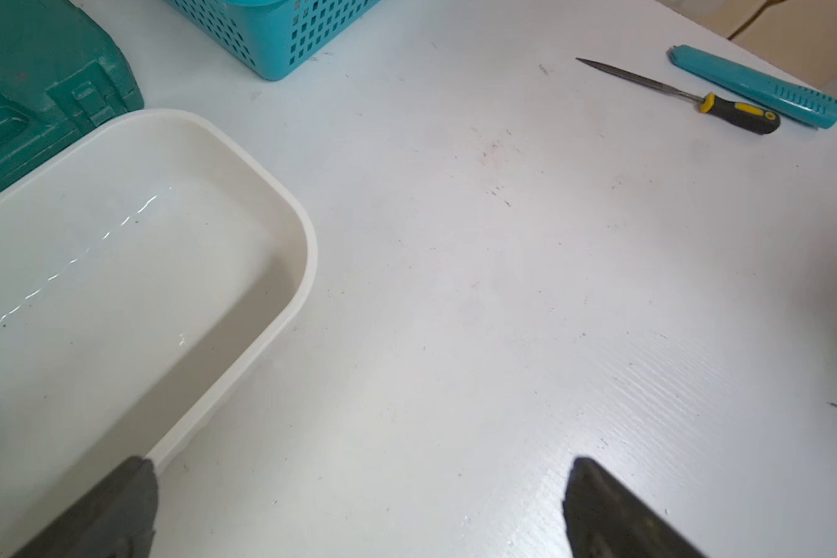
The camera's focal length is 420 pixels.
For the gripper to line up with the file near (672, 93), what vertical move in the gripper's frame is needed?
a: up by 1.1 in
b: down by 1.1 in
a
From the tips of the fingers, how far forward along the approach axis is the file near (672, 93)?
a: 3.3 in
b: 13.1 in
c: 6.6 in
b
If the gripper were to line up with the file near (672, 93), would it shift left or right?
a: right
b: left
a
